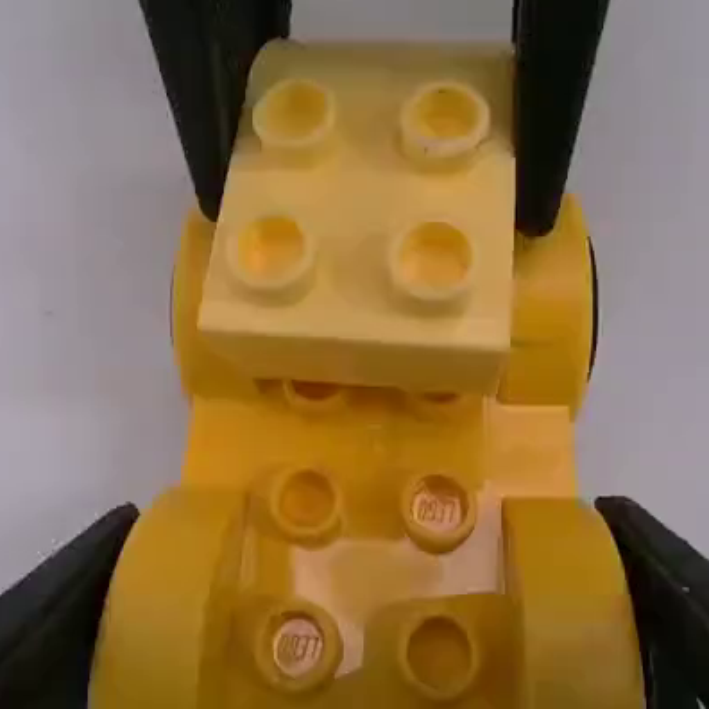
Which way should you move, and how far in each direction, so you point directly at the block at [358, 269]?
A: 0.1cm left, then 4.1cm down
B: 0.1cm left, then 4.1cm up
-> B
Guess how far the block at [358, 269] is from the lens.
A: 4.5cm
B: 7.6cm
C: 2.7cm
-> B
